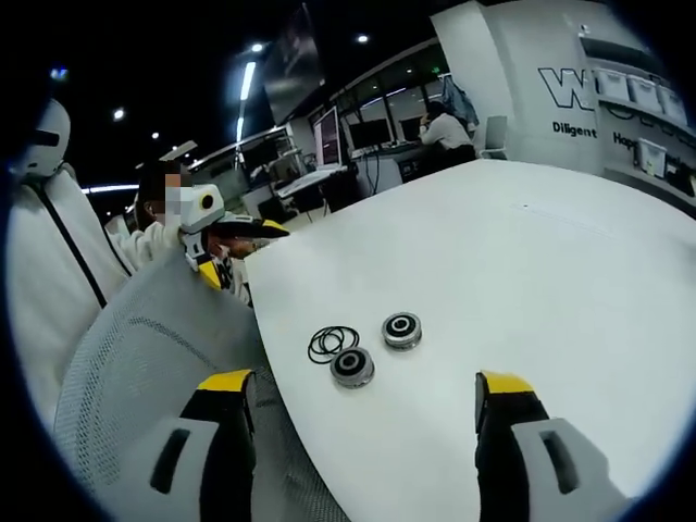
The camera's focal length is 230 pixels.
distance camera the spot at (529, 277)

0.247 m

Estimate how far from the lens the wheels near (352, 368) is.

0.203 m

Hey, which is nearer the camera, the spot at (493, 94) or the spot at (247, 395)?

the spot at (247, 395)

